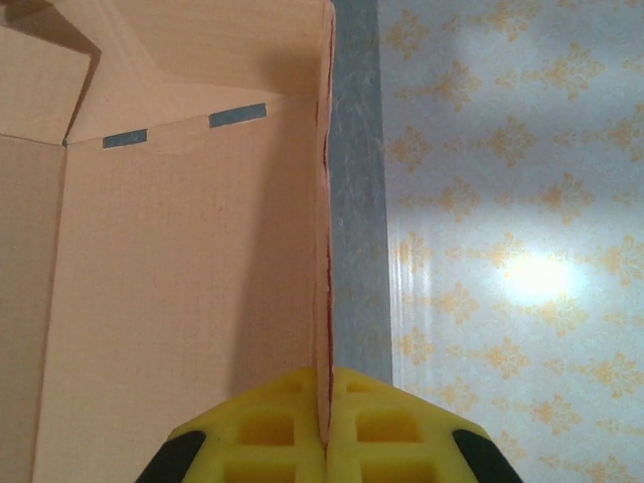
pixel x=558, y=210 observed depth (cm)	46.5
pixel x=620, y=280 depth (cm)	45.1
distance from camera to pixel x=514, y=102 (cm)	46.3
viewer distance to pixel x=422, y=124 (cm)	51.5
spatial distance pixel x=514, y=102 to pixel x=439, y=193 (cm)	13.9
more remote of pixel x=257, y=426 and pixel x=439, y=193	pixel x=439, y=193
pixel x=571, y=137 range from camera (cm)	44.5
